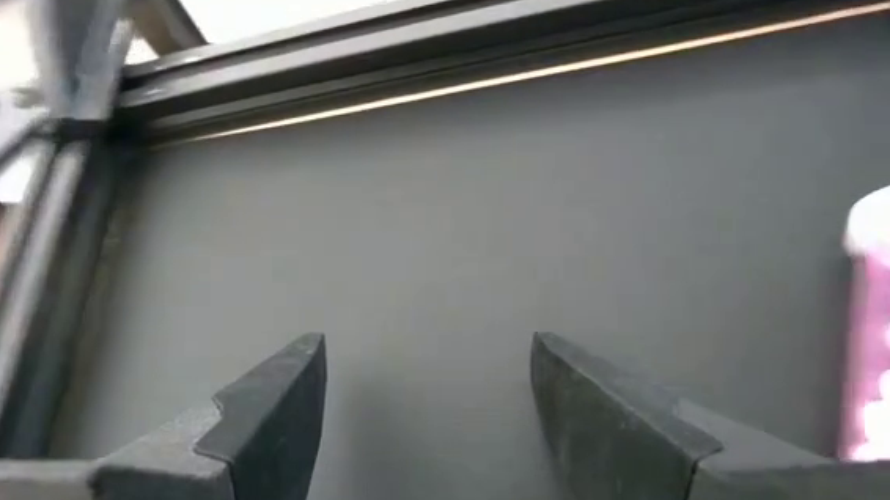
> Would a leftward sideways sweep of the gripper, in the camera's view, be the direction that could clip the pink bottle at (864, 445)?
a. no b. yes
a
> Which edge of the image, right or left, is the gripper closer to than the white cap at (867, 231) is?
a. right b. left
b
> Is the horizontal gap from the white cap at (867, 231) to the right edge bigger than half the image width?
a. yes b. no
b
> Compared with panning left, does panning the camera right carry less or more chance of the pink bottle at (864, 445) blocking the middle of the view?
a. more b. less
a
